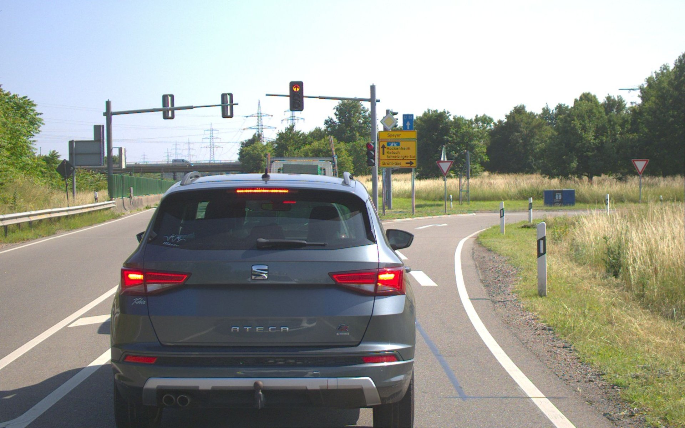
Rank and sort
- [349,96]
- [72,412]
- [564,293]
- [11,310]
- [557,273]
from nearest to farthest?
[72,412] → [11,310] → [564,293] → [557,273] → [349,96]

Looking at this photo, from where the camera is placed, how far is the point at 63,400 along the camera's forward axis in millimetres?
8804

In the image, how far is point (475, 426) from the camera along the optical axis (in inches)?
315

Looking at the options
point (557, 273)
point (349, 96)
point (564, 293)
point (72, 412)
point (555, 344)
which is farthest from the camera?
point (349, 96)

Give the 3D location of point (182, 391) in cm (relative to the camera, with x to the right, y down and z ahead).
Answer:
(-84, 97, 655)

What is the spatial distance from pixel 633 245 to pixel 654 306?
11.4 feet

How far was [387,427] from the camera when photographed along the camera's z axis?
7144mm

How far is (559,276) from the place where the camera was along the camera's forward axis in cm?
1957

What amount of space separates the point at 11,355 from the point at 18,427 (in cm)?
343

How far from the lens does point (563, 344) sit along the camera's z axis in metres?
12.5

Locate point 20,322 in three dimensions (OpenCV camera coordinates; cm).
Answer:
(-359, 126, 1371)

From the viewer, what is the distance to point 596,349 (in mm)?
11825

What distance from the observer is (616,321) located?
13893mm

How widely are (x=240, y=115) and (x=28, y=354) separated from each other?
57.9 metres

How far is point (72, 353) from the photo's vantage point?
36.7 ft

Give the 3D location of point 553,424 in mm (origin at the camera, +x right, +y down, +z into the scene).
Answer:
(1390, 1392, 7969)

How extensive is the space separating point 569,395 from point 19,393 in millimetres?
4069

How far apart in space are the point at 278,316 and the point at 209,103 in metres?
62.1

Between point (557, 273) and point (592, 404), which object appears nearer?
point (592, 404)

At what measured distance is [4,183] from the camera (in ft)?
146

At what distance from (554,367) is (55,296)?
27.8ft

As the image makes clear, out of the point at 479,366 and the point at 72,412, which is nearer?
the point at 72,412

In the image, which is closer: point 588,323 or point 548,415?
point 548,415
